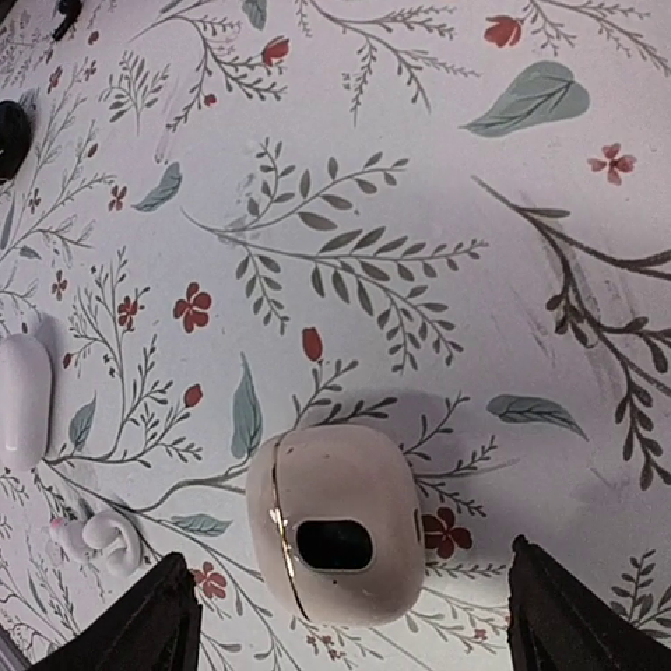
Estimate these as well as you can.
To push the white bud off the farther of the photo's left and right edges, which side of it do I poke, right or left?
Left
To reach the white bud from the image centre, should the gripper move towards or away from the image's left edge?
Towards
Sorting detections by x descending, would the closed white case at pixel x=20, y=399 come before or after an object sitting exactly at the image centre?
After
